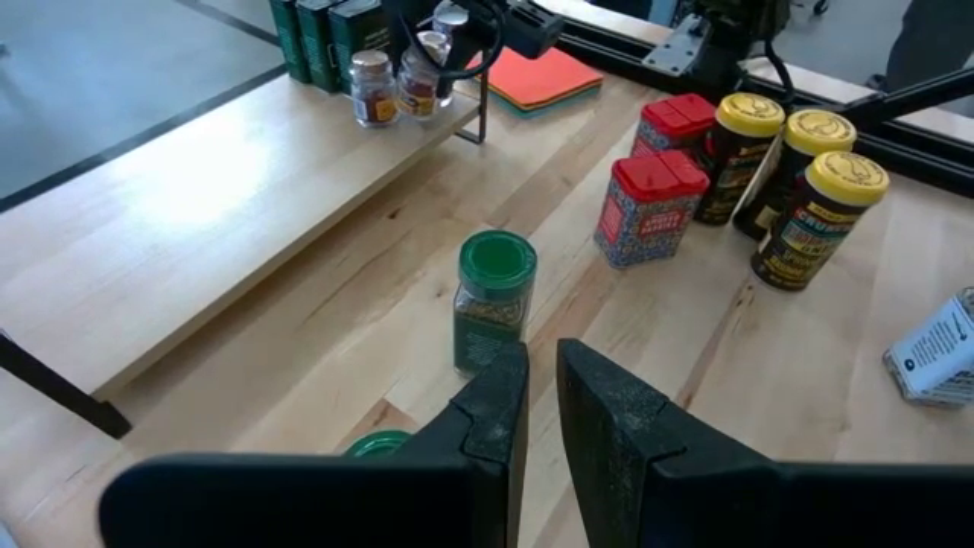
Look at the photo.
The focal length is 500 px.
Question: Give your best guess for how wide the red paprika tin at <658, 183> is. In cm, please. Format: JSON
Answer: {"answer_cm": 6.9}

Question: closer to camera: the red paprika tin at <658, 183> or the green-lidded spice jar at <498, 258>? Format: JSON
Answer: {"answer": "green-lidded spice jar"}

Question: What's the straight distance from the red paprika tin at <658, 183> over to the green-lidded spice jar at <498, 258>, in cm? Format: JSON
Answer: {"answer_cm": 15.9}

